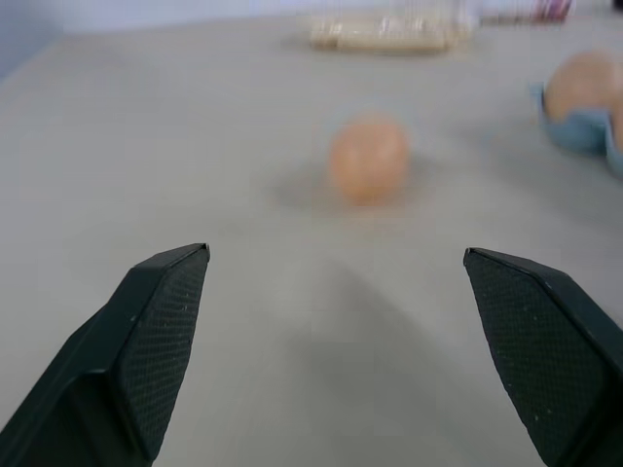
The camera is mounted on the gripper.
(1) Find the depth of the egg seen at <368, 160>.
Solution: 7.2 in
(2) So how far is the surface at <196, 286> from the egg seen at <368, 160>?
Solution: 4.6 in
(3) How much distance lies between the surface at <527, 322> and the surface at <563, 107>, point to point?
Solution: 7.5 in
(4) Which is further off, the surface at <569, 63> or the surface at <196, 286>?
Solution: The surface at <569, 63>
